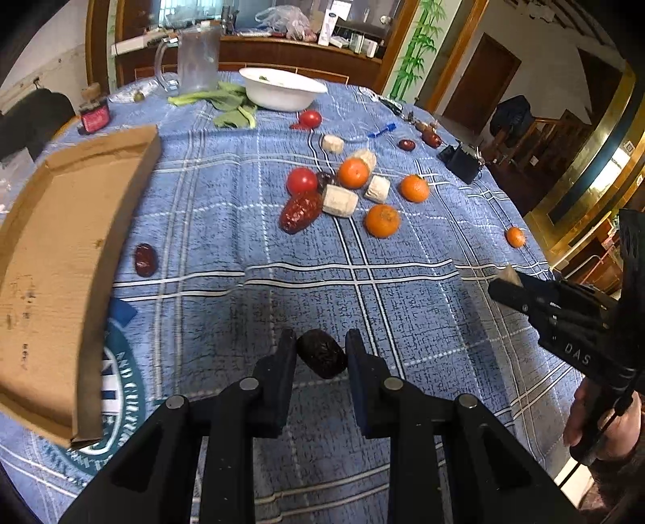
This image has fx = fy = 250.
[request] distance from camera to the point at (343, 218)?
[reply] around 23.3 centimeters
[request] the point at (513, 152) further than 100 centimeters from cam
Write 1 for yes and 0 for no.
[reply] 1
[request] Distance of the point at (340, 96) from the lens?
[reply] around 44.9 centimeters
[request] From this vantage point, how far off is the point at (346, 472)?
[reply] around 11.5 centimeters
[request] Tell me if the point at (342, 294) is farther away than the point at (188, 99). Write 1 for yes and 0 for no.
[reply] 0
